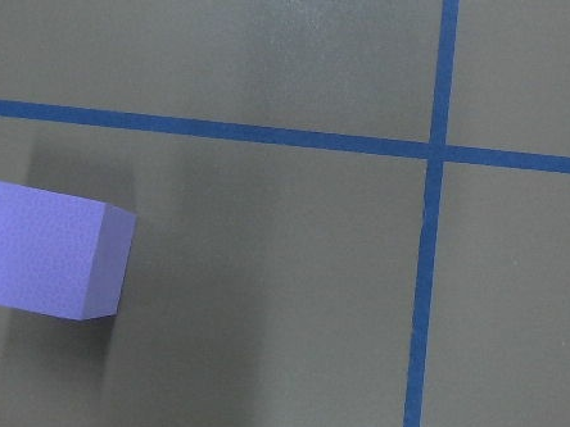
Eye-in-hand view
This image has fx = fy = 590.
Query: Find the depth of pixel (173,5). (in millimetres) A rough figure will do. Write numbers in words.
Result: three hundred seventy millimetres
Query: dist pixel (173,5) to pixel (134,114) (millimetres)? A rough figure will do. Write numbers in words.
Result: seventy-two millimetres
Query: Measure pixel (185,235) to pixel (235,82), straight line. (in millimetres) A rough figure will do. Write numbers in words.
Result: ninety-eight millimetres
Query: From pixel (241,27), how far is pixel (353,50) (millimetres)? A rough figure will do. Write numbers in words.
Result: seventy millimetres
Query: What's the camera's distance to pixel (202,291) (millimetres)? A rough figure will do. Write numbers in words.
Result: three hundred fifty-two millimetres
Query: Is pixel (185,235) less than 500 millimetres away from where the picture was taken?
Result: yes
